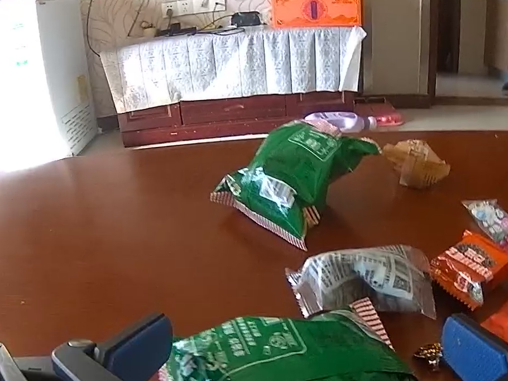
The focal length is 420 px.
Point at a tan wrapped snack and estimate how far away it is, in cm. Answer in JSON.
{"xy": [418, 163], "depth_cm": 40.4}
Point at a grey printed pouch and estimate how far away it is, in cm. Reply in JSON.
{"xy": [365, 278], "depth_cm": 25.3}
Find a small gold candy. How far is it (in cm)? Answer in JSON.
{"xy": [430, 353], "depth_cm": 23.0}
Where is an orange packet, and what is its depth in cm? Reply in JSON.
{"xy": [469, 264], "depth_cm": 27.5}
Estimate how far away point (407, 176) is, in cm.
41.5
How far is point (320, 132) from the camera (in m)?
0.361
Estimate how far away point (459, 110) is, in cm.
233.0
